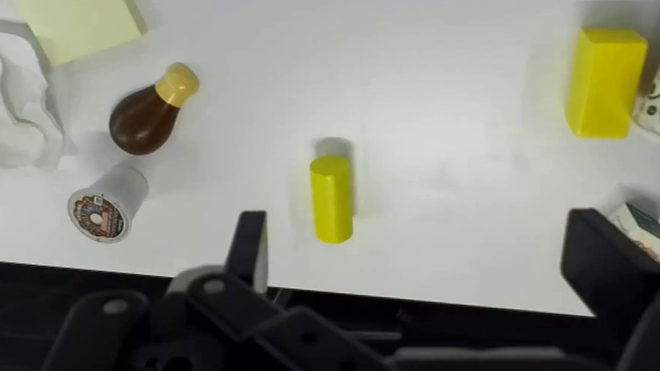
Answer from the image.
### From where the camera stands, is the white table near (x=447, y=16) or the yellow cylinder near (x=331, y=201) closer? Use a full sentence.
Weighing the white table near (x=447, y=16) against the yellow cylinder near (x=331, y=201) for camera distance, the nearer is the white table.

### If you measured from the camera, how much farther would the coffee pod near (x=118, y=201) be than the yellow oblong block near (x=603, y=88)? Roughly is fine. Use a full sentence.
Subtracting the depth of the yellow oblong block near (x=603, y=88) from that of the coffee pod near (x=118, y=201) gives 72 mm.

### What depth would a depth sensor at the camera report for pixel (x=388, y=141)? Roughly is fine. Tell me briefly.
Pixel (x=388, y=141) has a depth from the camera of 399 mm.

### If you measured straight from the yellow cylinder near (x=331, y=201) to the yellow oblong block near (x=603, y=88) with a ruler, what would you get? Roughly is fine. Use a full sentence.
The vector from the yellow cylinder near (x=331, y=201) to the yellow oblong block near (x=603, y=88) has a length of 184 mm.

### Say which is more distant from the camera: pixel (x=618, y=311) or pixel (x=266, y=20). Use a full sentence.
Of pixel (x=618, y=311) and pixel (x=266, y=20), the one farther from the camera is pixel (x=266, y=20).

